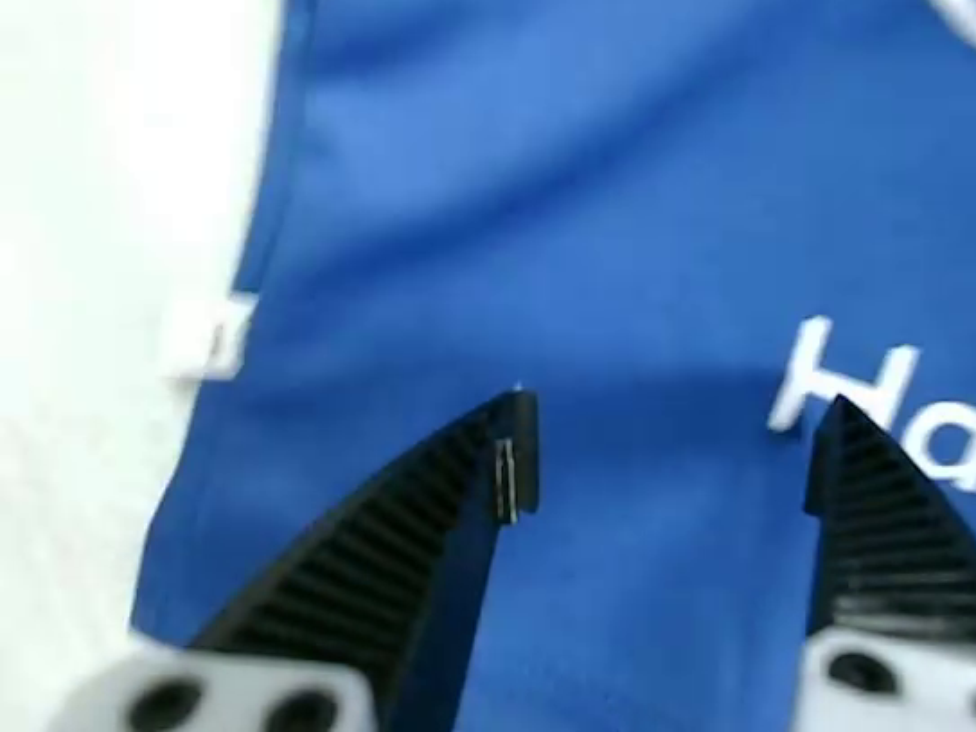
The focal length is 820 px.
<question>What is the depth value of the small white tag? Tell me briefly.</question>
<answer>Estimated at 145 mm.</answer>
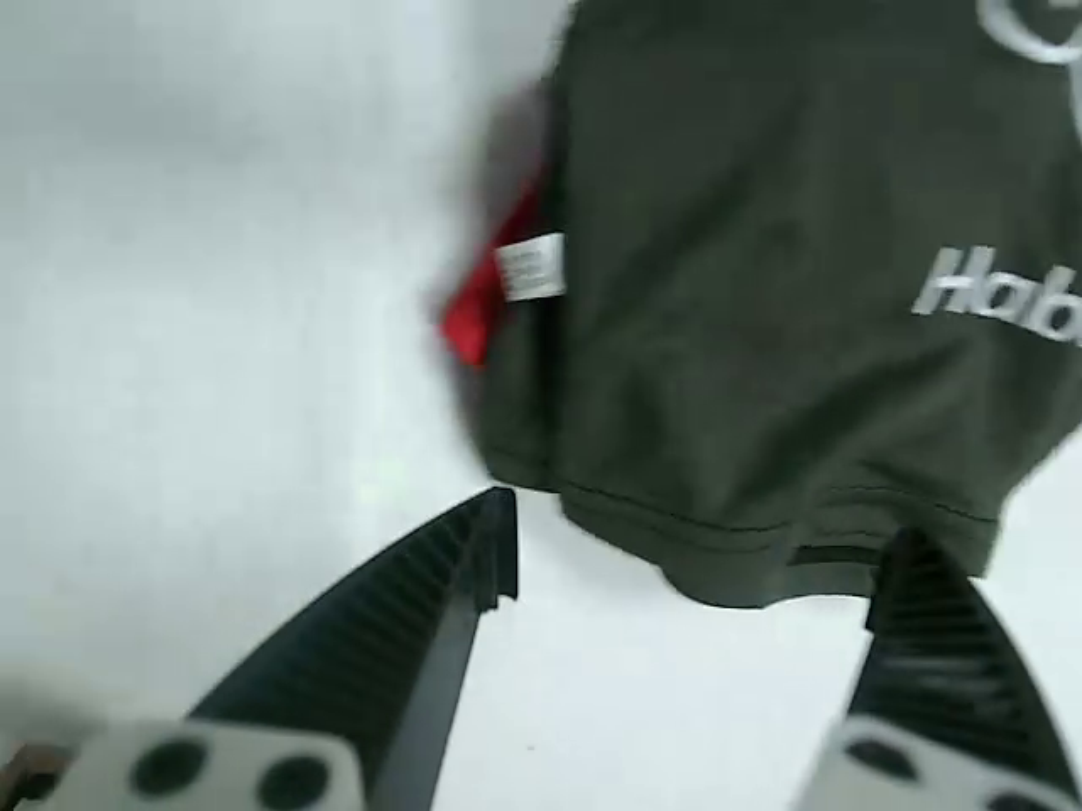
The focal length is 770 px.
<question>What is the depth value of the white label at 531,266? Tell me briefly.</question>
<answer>Estimated at 182 mm.</answer>
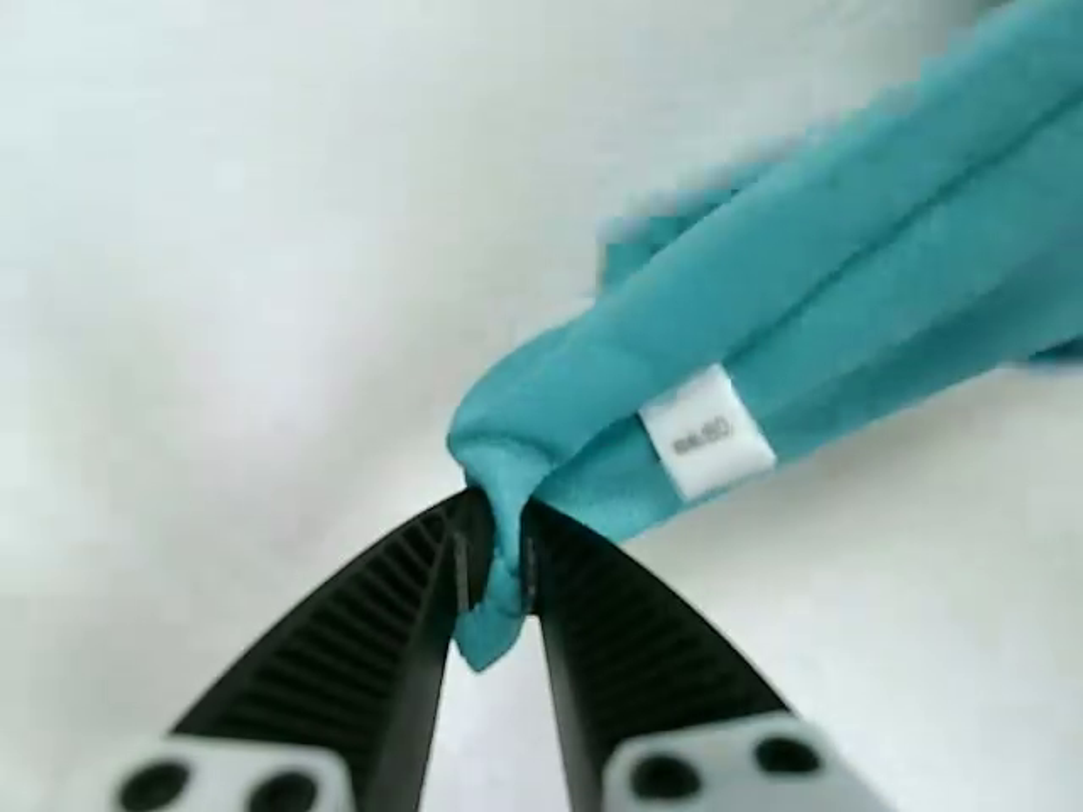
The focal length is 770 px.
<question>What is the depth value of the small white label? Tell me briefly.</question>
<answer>Estimated at 148 mm.</answer>
